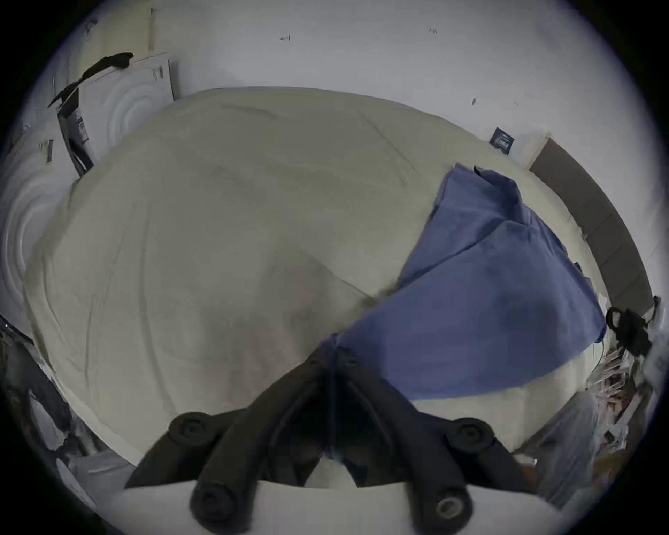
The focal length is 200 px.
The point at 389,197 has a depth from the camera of 19.6 centimetres.
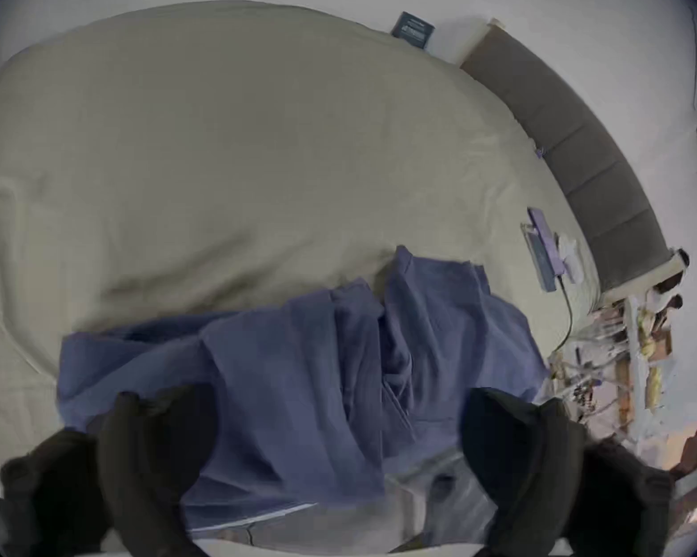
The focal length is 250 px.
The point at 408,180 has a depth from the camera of 29.2 centimetres.
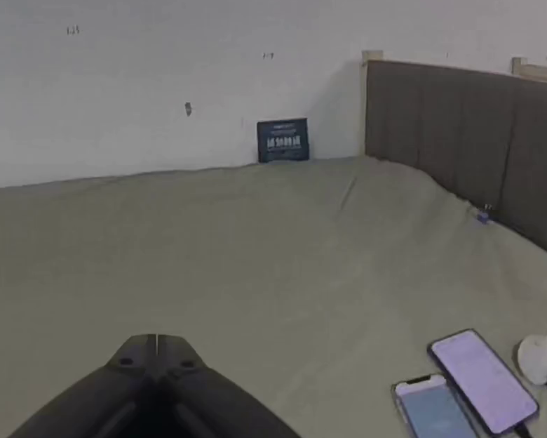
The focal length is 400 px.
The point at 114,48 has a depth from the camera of 105.2 centimetres.
